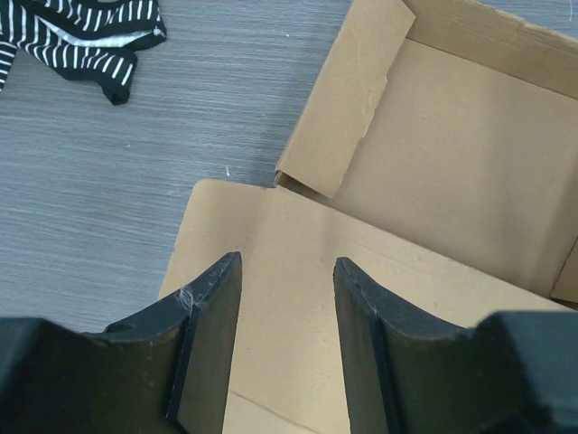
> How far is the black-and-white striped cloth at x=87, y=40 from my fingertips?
About 32.4 cm.
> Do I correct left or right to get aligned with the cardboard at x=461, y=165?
I'm going with right.
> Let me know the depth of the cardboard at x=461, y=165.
About 31.7 cm from the camera.
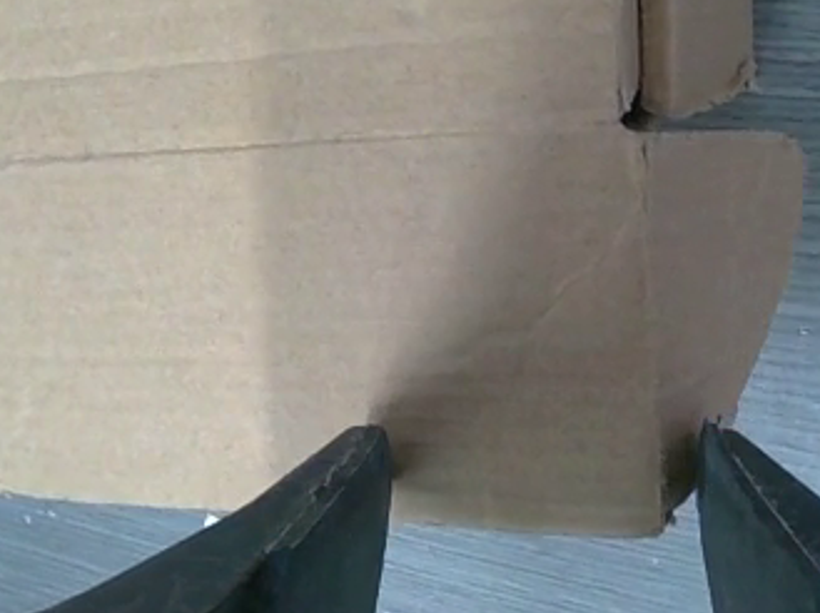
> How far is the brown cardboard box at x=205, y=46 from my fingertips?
About 8.3 cm.
